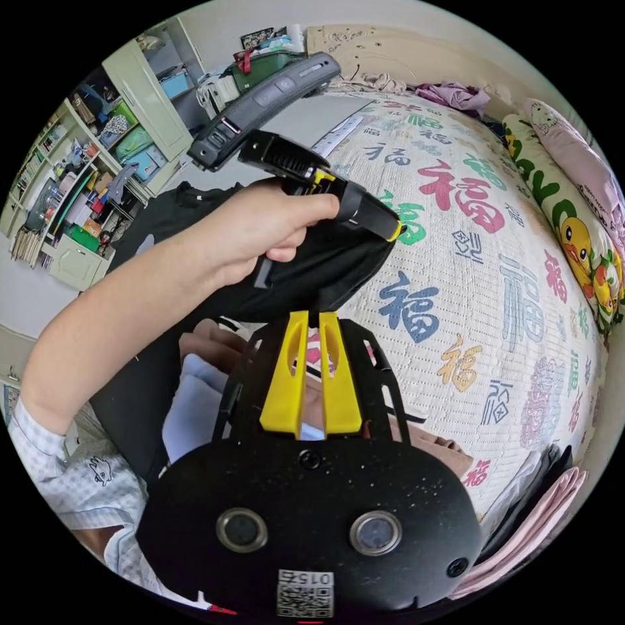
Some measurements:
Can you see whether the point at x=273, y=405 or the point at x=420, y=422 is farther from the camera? point at x=420, y=422
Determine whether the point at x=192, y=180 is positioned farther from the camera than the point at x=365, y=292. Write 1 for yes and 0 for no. 1
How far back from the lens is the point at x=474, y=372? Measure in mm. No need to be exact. 221
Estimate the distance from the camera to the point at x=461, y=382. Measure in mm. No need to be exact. 222
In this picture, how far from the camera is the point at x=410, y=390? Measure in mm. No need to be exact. 233
